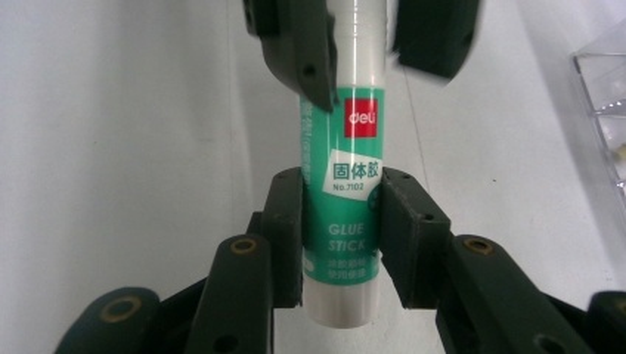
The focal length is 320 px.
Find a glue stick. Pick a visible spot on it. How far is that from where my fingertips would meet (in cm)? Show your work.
Where the fingertips would meet: at (337, 195), depth ≈ 11.2 cm
Glue stick: at (341, 133), depth ≈ 7.7 cm
Forward = object depth − fingertip depth = 7.7 − 11.2 = -3.5 cm
Right of the fingertips ≈ -0.2 cm
Down from the fingertips ≈ -1.7 cm
Distance = √(forward² + right² + down²) = √((-3.5)² + (-0.2)² + (-1.7)²) = 3.9 cm
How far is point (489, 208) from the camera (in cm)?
15.8
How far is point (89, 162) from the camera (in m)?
0.132
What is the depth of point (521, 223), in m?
0.158
